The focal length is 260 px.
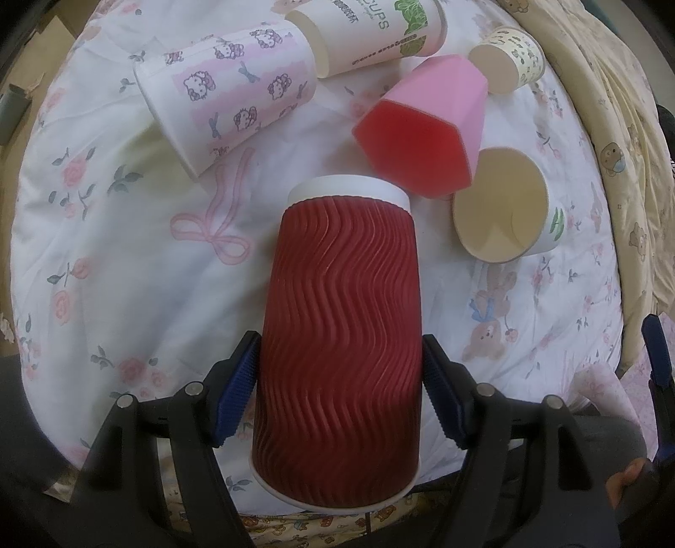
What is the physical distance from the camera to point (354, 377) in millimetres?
77

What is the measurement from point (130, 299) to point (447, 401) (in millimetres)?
154

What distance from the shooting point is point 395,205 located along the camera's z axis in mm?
98

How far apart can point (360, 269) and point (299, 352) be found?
34 millimetres

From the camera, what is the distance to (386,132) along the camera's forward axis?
0.115 metres

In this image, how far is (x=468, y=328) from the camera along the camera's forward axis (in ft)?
0.555

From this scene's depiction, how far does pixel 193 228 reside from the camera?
0.119 meters

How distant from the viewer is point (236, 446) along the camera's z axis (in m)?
0.126

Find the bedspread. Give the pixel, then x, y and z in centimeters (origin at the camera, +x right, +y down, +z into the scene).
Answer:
[127, 253], at (-11.4, -0.9, 10.5)

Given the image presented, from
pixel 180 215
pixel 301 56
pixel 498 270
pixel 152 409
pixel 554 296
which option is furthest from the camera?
pixel 554 296

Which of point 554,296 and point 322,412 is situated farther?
point 554,296

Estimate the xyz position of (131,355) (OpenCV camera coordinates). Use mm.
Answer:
(-116, 48, 105)

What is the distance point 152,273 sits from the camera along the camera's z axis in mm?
111

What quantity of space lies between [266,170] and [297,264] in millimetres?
71

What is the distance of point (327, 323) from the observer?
8.2cm

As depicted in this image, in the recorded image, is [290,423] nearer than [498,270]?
Yes

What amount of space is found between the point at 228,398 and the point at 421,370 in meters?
0.072

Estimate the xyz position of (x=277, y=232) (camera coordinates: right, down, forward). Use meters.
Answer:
(-0.033, -0.020, 0.134)
